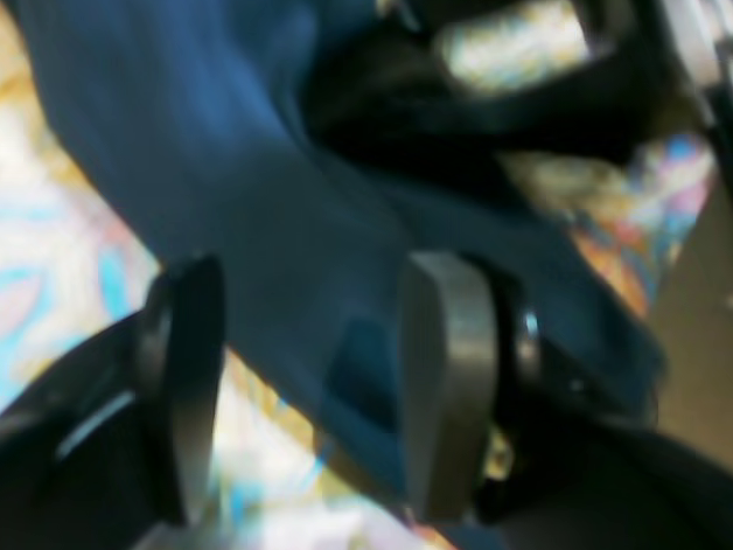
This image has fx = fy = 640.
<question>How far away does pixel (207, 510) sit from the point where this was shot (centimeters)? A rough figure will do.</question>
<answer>I'd say 16 cm.</answer>
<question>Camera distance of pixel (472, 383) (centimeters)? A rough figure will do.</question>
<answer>It's about 8 cm away.</answer>
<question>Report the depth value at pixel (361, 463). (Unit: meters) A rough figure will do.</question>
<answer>I'd estimate 0.18 m.</answer>
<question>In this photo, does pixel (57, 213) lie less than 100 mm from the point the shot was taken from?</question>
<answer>No.</answer>
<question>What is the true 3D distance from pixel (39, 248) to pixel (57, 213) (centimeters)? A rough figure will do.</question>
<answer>The distance is about 1 cm.</answer>
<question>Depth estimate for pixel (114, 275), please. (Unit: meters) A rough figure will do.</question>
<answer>It's 0.17 m away.</answer>
